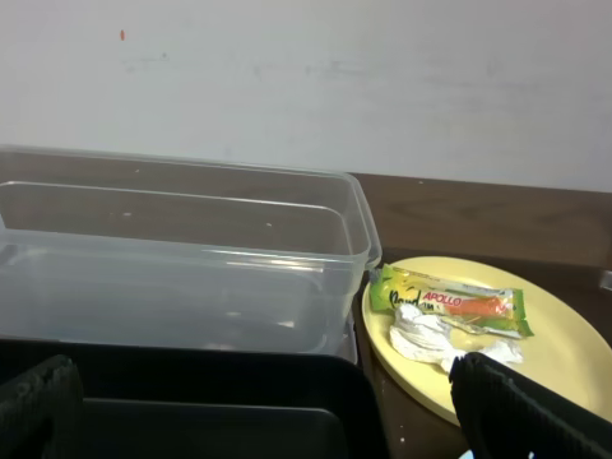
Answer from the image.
> Someone sharing the camera's viewpoint is told to glance toward the yellow plate at (571,364). With 12 o'clock straight ahead, should they glance nearer 3 o'clock or 9 o'clock?
3 o'clock
> Trimming one side off the image so that the yellow plate at (571,364) stays in, which side goes, the right or left?
left
